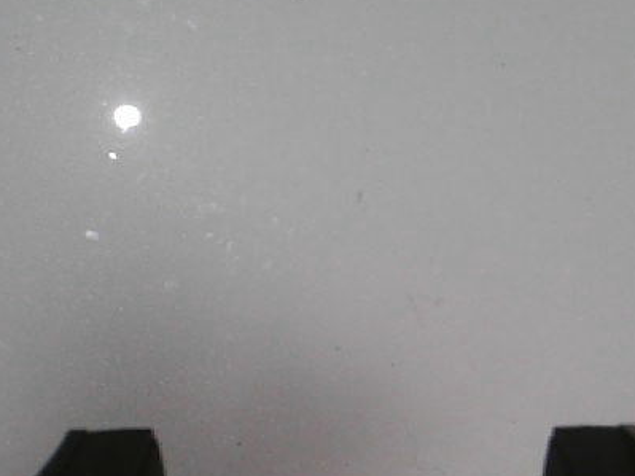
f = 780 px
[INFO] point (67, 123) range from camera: 37 cm
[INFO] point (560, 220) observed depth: 37 cm
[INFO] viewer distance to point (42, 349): 33 cm
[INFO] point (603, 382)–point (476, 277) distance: 7 cm
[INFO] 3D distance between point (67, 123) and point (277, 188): 10 cm
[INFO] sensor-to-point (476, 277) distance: 35 cm
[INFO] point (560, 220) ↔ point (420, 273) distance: 7 cm
